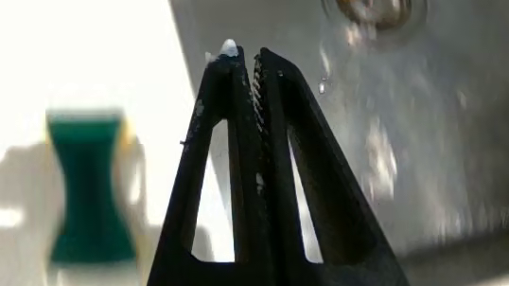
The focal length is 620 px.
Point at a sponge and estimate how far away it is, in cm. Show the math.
Location: (94, 241)
Opposite edges: (90, 116), (93, 264)
Size in the image = √((93 - 90)² + (264 - 116)²) = 148 px
Real size ≈ 7.9 cm
Distance from the camera = focal length × real size / size in the image = 620 × 7.9 / 148 = 33.1 cm
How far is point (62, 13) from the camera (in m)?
0.362
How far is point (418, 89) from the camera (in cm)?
62.8
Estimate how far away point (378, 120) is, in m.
0.613
